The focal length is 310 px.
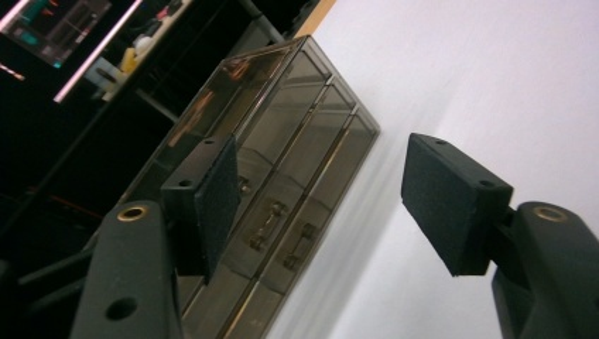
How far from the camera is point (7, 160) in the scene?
1151 mm

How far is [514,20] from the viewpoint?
237 millimetres

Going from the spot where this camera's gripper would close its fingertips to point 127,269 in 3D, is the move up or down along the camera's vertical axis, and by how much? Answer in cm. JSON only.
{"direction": "down", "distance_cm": 2.2}

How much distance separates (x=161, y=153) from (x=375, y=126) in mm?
183

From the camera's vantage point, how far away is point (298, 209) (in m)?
0.22

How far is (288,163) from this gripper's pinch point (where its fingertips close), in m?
0.10

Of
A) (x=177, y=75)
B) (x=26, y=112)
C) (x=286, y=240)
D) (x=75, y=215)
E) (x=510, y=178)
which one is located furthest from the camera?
(x=177, y=75)

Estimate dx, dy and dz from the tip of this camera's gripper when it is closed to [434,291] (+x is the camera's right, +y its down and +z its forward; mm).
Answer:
(70, 72, 61)

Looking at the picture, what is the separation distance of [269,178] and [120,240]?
0.461ft

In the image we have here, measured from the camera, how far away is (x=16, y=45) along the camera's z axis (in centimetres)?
112.8

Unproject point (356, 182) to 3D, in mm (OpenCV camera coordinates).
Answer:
(46, 11, 248)

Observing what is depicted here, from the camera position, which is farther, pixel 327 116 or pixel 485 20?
pixel 485 20

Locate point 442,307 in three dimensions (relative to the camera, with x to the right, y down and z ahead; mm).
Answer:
(76, 73, 162)

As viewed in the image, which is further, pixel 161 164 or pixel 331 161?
pixel 161 164

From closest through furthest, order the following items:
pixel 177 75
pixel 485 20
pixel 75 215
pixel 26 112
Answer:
pixel 485 20
pixel 26 112
pixel 75 215
pixel 177 75

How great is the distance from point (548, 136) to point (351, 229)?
13.4cm

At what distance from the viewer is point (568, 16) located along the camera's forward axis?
0.21 m

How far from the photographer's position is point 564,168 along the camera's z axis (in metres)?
0.16

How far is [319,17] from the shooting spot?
51.2cm

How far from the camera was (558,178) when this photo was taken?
16.1cm

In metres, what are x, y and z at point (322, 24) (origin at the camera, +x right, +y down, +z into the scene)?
(0.035, -0.222, 0.468)

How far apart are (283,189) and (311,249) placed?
5.7cm

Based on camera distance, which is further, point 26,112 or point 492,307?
point 26,112

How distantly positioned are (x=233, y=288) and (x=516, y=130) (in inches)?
8.05

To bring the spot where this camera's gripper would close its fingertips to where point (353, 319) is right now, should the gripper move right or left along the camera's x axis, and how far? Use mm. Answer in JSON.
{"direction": "right", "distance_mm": 29}

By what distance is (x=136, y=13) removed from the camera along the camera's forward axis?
141.1 cm

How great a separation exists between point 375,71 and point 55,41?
4.696ft
